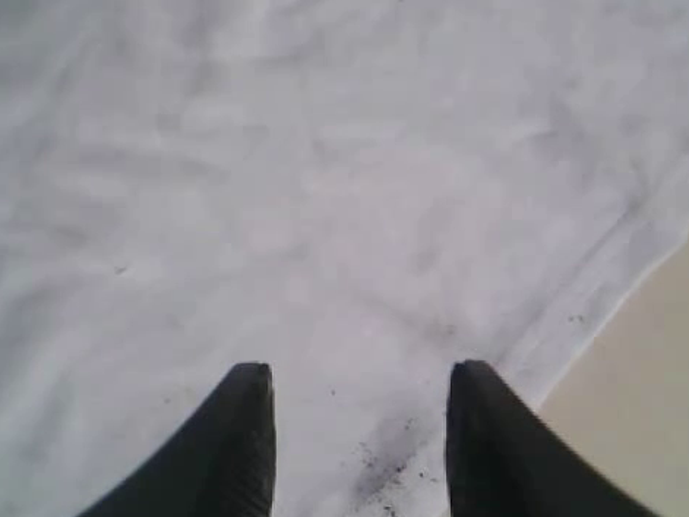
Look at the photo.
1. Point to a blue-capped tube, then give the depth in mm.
Not in view
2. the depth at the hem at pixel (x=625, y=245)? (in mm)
256
